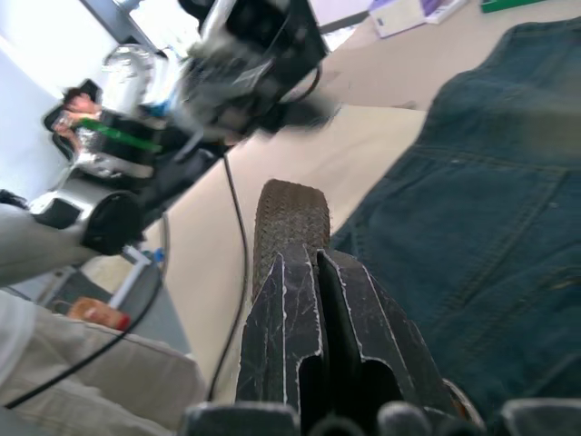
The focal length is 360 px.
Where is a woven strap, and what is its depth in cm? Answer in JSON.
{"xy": [290, 213], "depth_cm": 12.9}
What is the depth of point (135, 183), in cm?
35.4
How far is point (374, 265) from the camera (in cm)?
29.3
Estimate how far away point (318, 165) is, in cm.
46.2
